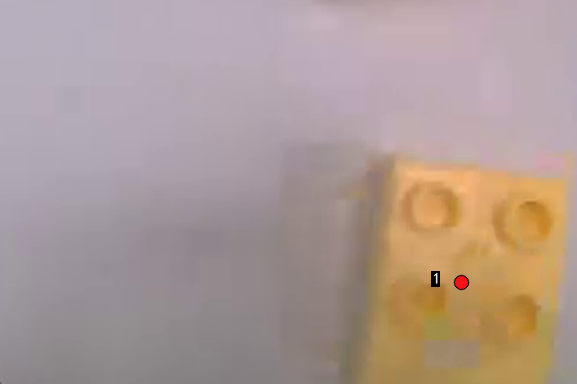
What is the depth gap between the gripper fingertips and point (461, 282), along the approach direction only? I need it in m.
0.024 metres.
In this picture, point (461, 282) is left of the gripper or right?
Right.
